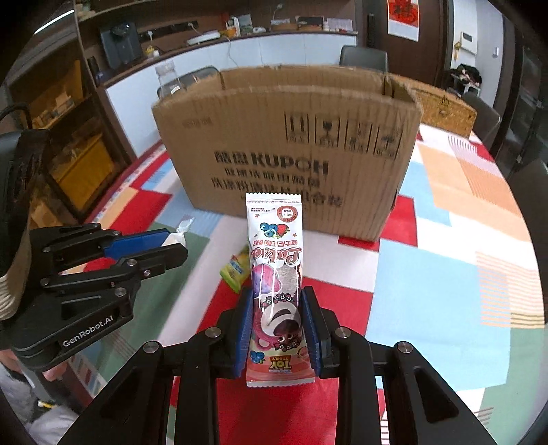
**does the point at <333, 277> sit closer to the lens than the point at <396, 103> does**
No

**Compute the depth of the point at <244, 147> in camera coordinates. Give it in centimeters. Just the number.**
16.3

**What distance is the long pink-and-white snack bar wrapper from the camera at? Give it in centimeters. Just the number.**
12.1

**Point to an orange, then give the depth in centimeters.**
Not in frame

